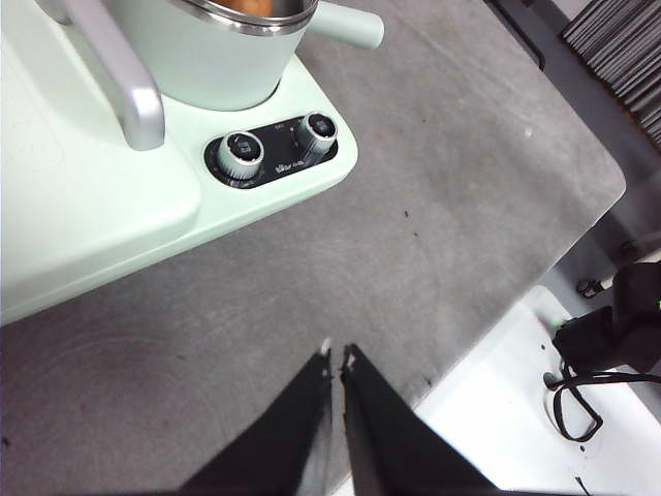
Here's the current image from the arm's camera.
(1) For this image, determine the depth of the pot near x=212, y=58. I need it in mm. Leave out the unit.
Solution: 337
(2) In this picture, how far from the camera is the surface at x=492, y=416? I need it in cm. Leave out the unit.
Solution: 44.3
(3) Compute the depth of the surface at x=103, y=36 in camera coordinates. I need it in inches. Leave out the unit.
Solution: 11.1
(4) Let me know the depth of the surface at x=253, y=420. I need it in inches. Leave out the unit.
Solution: 13.6
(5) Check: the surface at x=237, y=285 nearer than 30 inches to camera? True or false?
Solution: True
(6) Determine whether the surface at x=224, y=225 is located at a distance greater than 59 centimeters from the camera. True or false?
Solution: False
